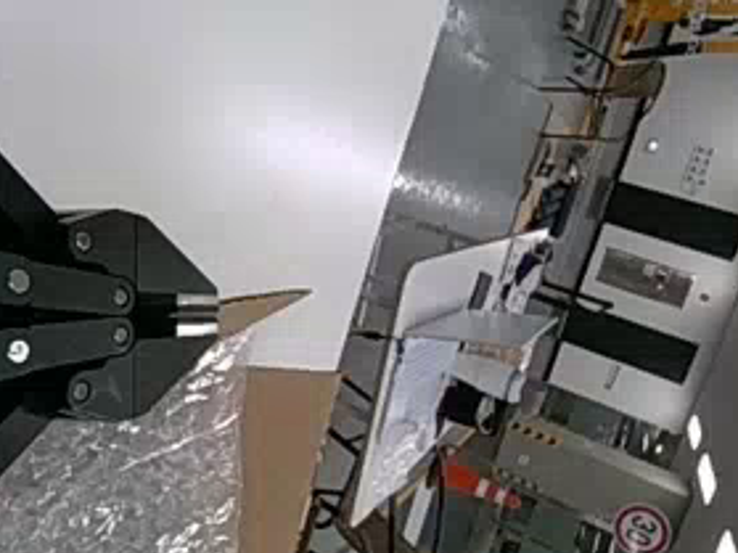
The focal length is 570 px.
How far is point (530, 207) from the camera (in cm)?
462.9
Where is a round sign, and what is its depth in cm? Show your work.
Pixel: (644, 533)
Edges: (615, 531), (670, 531)
Size in the image = 670 - 615 = 55 px
Real size ≈ 43.6 cm
Distance = focal length * real size / size in the image = 570 * 43.6 / 55 = 451.9 cm
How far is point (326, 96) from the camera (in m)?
0.459
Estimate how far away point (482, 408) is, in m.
1.605
